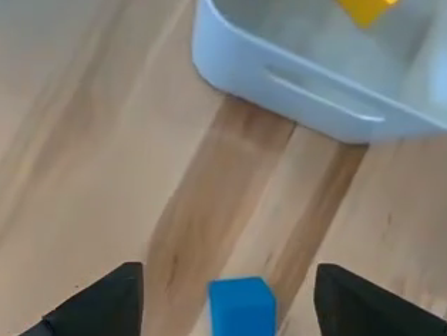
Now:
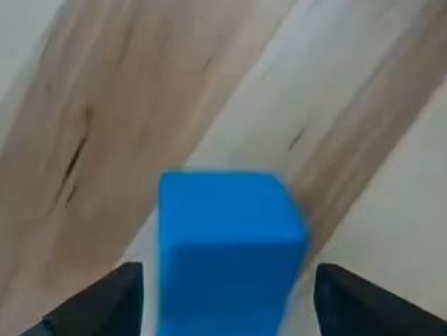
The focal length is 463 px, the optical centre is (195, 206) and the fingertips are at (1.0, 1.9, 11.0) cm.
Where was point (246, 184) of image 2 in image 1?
[247, 282]
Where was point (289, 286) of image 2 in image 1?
[274, 333]
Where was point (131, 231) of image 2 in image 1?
[198, 312]
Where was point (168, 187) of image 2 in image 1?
[212, 287]
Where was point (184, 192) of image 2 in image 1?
[219, 289]
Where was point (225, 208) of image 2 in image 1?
[241, 293]
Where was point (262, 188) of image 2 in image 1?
[255, 283]
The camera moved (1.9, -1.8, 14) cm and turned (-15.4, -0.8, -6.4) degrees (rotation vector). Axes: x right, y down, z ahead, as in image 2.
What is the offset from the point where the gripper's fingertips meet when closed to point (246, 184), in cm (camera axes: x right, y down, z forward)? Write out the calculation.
In image 1: (247, 282)
Lens distortion: small
With the camera's turn undone = (247, 282) rotated by (15.4, 0.8, 6.4) degrees = (251, 163)
Parallax in y = 163 - 184 = -21 px
Pixels from centre = 163 - 206 = -43 px
Depth = (focal length * move down - pixels from centre * move ahead) / parallax = (463 * (-1.8) - (-43) * 14) / (-21) = (-833.4 - (-602)) / (-21) = -231.4 / (-21) = 11.0 cm
Right of the camera = (x - centre x) * depth / focal length = (246 - 195) * 11.0 / 463 = 1.2 cm
Down from the camera = (y - centre y) * depth / focal length = (184 - 206) * 11.0 / 463 = -0.5 cm
Offset = (right, down, depth) - fingertips = (1.2, -0.5, 11.0) - (1.0, 1.9, 11.0) = (0.2, -2.4, 0.0) cm
Is that point where the fingertips would close? no
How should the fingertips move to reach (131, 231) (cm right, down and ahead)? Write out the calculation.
In image 1: (198, 312)
Lens distortion: small
With the camera's turn undone = (198, 312) rotated by (15.4, 0.8, 6.4) degrees = (200, 186)
Parallax in x = 200 - 131 = 69 px
Pixels from centre = 200 - 195 = 5 px
Depth = (focal length * move right - pixels from centre * move ahead) / parallax = (463 * 1.9 - 5 * 14) / 69 = (879.7 - 70) / 69 = 809.7 / 69 = 11.7 cm
Right of the camera = (x - centre x) * depth / focal length = (131 - 195) * 11.7 / 463 = -1.6 cm
Down from the camera = (y - centre y) * depth / focal length = (231 - 206) * 11.7 / 463 = 0.6 cm
Offset = (right, down, depth) - fingertips = (-1.6, 0.6, 11.7) - (1.0, 1.9, 11.0) = (-2.6, -1.3, 0.7) cm
Is that point where the fingertips would close? maybe
